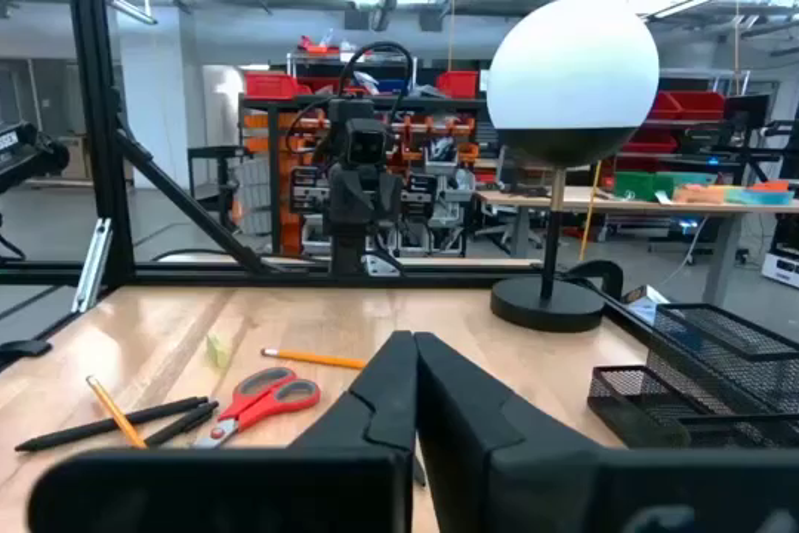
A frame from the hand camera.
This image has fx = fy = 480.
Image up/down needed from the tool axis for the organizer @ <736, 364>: down
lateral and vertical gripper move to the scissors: 9.8 cm to the left and 20.9 cm down
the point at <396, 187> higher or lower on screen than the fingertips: higher
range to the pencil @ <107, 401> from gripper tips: 39.3 cm
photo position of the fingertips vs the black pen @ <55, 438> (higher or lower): higher
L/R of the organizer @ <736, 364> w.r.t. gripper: right
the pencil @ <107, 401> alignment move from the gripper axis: 23.4 cm to the left and 19.6 cm down
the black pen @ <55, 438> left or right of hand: left
